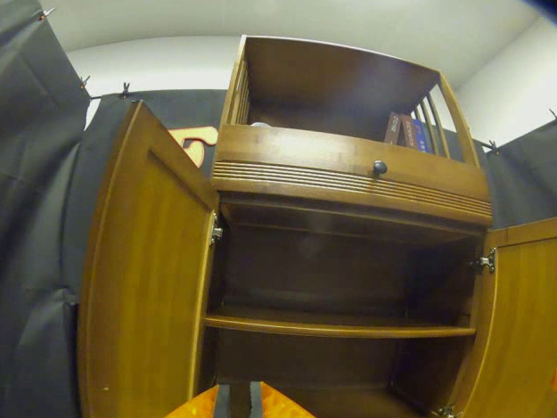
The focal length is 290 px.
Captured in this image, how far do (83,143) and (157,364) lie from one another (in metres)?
1.21

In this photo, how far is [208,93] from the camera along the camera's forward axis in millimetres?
1172

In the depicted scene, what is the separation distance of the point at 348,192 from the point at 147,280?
1.239ft

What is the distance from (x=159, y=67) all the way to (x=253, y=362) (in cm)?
184.0

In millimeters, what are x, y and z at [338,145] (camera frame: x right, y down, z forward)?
(117, -142, 537)

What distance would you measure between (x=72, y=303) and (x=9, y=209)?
47.1cm

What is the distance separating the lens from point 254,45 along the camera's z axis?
2.454 feet

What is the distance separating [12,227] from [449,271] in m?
1.26

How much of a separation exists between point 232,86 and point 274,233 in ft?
1.54

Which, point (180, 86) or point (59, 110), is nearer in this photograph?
point (59, 110)

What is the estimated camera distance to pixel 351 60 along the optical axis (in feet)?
2.46

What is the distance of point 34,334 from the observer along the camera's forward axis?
0.60m

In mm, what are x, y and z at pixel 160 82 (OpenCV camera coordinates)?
(-596, -819, 1330)

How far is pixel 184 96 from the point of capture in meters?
1.17

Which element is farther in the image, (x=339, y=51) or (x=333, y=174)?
(x=339, y=51)

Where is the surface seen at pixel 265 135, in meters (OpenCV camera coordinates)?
(-0.022, -0.162, 0.539)

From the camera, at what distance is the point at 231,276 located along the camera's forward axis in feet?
2.56

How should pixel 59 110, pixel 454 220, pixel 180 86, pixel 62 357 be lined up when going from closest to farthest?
pixel 454 220 < pixel 62 357 < pixel 59 110 < pixel 180 86

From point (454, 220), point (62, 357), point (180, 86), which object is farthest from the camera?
point (180, 86)

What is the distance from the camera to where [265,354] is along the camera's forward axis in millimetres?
738

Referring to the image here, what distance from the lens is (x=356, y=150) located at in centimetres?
53.6

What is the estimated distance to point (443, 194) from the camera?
1.681 ft

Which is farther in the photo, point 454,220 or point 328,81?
point 328,81
